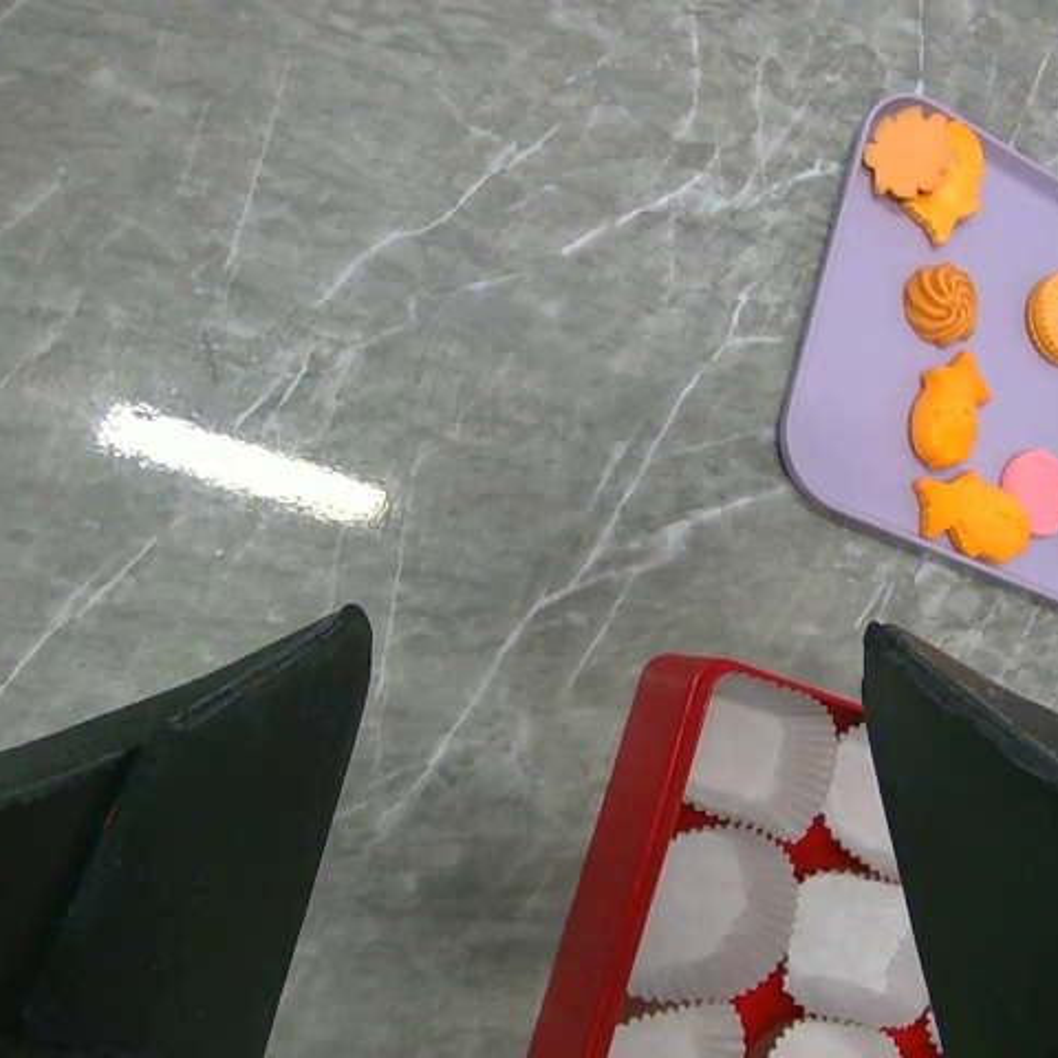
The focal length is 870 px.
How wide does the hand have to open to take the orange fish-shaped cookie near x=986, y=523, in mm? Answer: About 35 mm.
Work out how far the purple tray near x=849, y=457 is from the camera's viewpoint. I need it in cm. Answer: About 40.9 cm.
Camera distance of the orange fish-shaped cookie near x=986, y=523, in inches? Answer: About 16.3 in.
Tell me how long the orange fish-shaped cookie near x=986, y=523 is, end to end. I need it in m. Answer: About 0.062 m.
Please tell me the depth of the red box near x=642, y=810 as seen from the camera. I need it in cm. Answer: About 31.6 cm.
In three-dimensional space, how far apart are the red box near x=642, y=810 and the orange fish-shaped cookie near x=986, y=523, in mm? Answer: About 219 mm.
